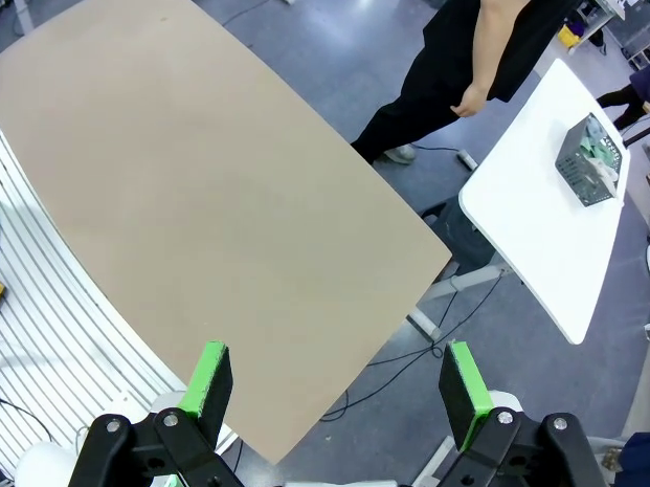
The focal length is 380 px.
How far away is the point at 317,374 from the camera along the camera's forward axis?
68.3 centimetres

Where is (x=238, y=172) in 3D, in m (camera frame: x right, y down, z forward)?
(-0.177, -0.145, 0.751)

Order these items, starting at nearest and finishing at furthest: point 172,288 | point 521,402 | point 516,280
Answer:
1. point 172,288
2. point 521,402
3. point 516,280

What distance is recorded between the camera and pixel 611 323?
226.7 centimetres

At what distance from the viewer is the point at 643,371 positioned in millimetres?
2292

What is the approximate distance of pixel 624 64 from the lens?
4.160m

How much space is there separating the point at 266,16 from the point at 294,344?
214.5 cm

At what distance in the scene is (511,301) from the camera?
1992 millimetres

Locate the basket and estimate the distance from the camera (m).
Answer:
(583, 163), 1.016 m

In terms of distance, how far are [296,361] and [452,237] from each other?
38.72 inches

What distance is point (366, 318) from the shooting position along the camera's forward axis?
74.4 cm

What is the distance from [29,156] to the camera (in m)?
0.618

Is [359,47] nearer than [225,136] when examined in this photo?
No

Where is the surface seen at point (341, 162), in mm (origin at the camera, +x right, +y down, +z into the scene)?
(37, -180, 833)

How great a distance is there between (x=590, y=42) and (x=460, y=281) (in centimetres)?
503.0

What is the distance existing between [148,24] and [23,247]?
634 millimetres

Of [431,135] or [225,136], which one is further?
[431,135]

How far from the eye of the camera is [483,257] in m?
1.464
